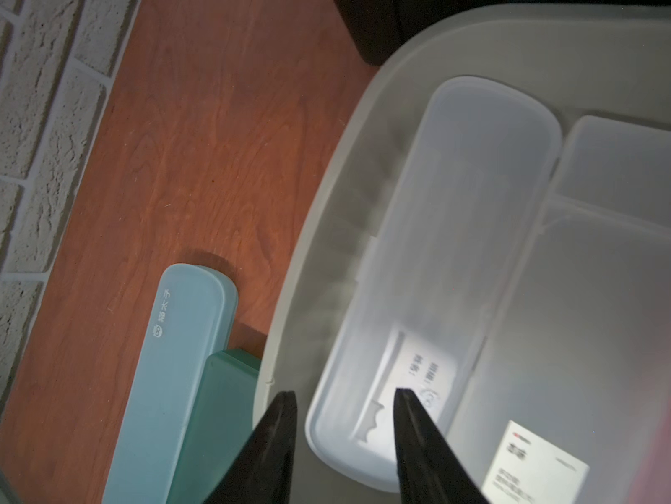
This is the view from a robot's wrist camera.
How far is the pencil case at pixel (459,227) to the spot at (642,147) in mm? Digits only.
89
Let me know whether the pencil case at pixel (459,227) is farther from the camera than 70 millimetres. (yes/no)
yes
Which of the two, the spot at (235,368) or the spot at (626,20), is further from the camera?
spot at (235,368)
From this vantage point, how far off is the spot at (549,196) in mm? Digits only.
137
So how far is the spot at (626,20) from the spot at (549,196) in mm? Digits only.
67
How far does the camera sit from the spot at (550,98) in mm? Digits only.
139
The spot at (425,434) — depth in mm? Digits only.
76
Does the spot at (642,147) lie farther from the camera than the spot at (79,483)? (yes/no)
no
